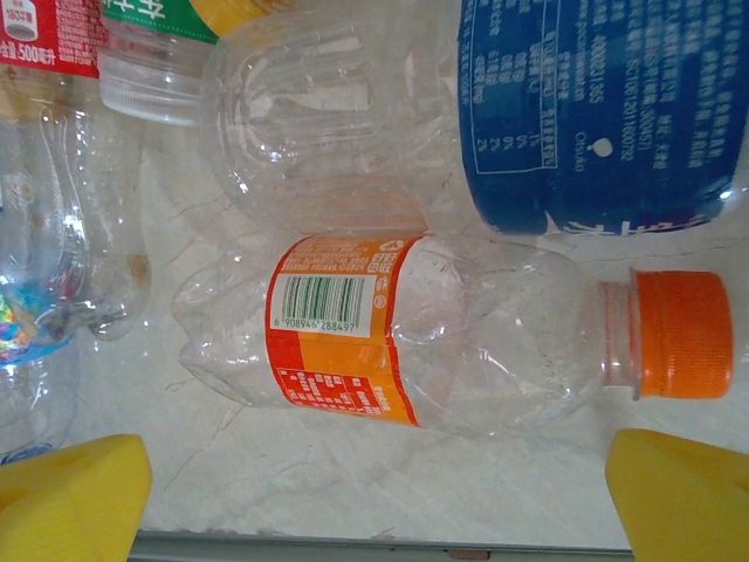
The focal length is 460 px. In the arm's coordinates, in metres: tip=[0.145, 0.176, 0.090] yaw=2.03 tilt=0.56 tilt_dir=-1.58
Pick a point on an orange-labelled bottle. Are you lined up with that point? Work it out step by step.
Orange-labelled bottle: pixel (446, 335)
Spot straight below the gripper: (430, 398)
Offset right in the picture ≈ 0.004 m
Offset up in the picture ≈ 0.017 m
Picture right, in the arm's axes = (cos(yaw), sin(yaw)) = (cos(2.03), sin(2.03)) = (-0.443, 0.896)
Picture up, in the arm's axes = (-sin(yaw), cos(yaw)) = (-0.896, -0.443)
Move = offset right × picture right + offset up × picture up = 0.004 × (-0.443, 0.896) + 0.017 × (-0.896, -0.443) = (-0.017, -0.004) m
New position = tip + move = (0.145, 0.176) + (-0.017, -0.004) = (0.128, 0.172) m
Length of the move = √((-0.017)² + (-0.004)²) = 0.017 m
Lined up (within 0.02 m)? 0.017 < 0.02, so yes
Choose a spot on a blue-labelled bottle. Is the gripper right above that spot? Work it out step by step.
Blue-labelled bottle: pixel (597, 117)
Spot straight below the gripper: (430, 398)
Offset right in the picture ≈ 0.034 m
Offset up in the picture ≈ 0.064 m
Picture right, in the arm's axes = (cos(yaw), sin(yaw)) = (cos(2.03), sin(2.03)) = (-0.443, 0.896)
Picture up, in the arm's axes = (-sin(yaw), cos(yaw)) = (-0.896, -0.443)
Move = offset right × picture right + offset up × picture up = 0.034 × (-0.443, 0.896) + 0.064 × (-0.896, -0.443) = (-0.072, 0.002) m
New position = tip + move = (0.145, 0.176) + (-0.072, 0.002) = (0.073, 0.178) m
Length of the move = √((-0.072)² + 0.002²) = 0.072 m
Lined up (within 0.02 m)? 0.072 ≥ 0.02, so no
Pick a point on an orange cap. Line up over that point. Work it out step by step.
Orange cap: pixel (684, 335)
Spot straight below the gripper: (430, 398)
Offset right in the picture ≈ 0.053 m
Offset up in the picture ≈ 0.021 m
Picture right, in the arm's axes = (cos(yaw), sin(yaw)) = (cos(2.03), sin(2.03)) = (-0.443, 0.896)
Picture up, in the arm's axes = (-sin(yaw), cos(yaw)) = (-0.896, -0.443)
Move = offset right × picture right + offset up × picture up = 0.053 × (-0.443, 0.896) + 0.021 × (-0.896, -0.443) = (-0.042, 0.038) m
New position = tip + move = (0.145, 0.176) + (-0.042, 0.038) = (0.103, 0.214) m
Length of the move = √((-0.042)² + 0.038²) = 0.057 m
Lined up to begin with (within 0.02 m)? 0.057 ≥ 0.02, so no
